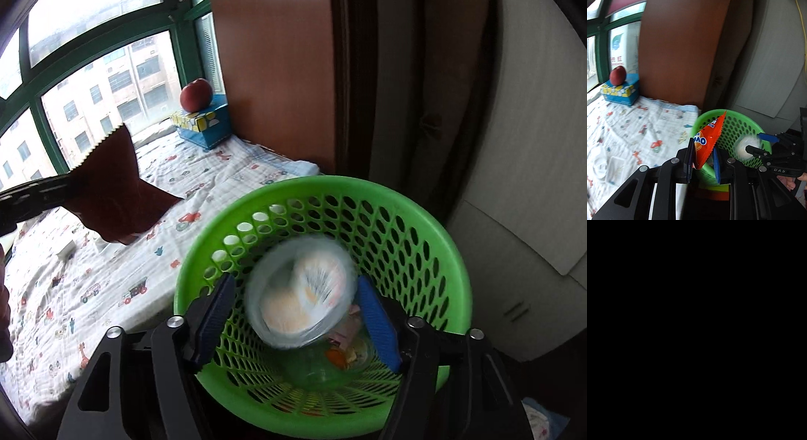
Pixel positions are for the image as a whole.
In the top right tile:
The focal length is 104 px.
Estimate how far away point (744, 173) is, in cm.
6.2
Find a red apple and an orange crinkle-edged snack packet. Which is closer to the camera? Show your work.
Red apple: pixel (617, 77), depth ≈ 31.0 cm
Orange crinkle-edged snack packet: pixel (708, 141), depth ≈ 10.7 cm
Compare the depths: 10.7 < 31.0
Closer: orange crinkle-edged snack packet
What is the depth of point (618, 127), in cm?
29.2
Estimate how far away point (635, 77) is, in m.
0.398
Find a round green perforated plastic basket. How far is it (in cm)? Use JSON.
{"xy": [743, 126], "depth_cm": 39.5}
